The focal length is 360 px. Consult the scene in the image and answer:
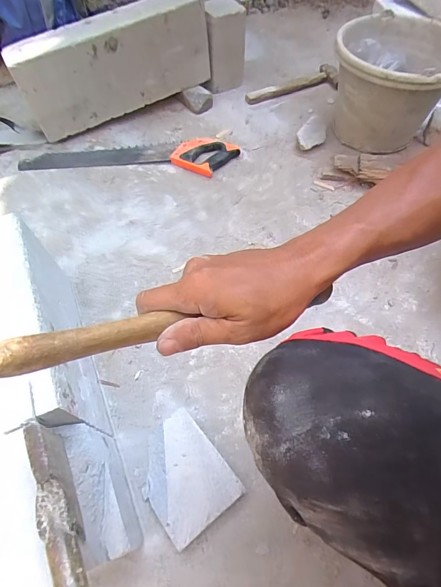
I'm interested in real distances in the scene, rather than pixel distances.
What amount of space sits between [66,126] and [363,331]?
0.891 m

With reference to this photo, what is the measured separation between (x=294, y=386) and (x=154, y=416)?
42.8cm

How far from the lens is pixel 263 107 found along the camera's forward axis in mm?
1029

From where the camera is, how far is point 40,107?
35.28 inches

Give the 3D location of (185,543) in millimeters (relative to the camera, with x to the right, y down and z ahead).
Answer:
(-47, 334, 484)

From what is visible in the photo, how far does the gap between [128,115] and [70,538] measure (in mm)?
991

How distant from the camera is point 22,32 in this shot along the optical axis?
41.16 inches

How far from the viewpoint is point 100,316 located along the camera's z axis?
27.50 inches

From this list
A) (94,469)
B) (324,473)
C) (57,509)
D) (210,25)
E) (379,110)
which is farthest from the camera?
(210,25)

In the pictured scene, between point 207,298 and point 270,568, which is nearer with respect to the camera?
point 207,298

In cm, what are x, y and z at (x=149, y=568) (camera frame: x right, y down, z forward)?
(-9.6, 37.2, 49.1)

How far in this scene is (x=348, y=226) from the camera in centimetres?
29.7

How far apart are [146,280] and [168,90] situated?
602 mm

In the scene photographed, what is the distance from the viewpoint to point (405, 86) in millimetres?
749

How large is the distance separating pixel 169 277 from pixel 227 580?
512mm

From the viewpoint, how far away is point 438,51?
0.860m

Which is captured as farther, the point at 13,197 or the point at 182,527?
the point at 13,197

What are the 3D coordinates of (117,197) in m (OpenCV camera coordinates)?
(-0.251, -0.236, 0.887)

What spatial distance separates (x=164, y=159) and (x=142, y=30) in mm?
289

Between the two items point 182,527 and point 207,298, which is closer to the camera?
point 207,298

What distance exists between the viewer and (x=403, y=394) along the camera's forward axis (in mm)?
221

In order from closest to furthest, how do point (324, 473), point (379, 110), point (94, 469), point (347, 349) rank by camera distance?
point (324, 473)
point (347, 349)
point (94, 469)
point (379, 110)

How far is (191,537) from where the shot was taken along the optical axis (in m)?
0.488
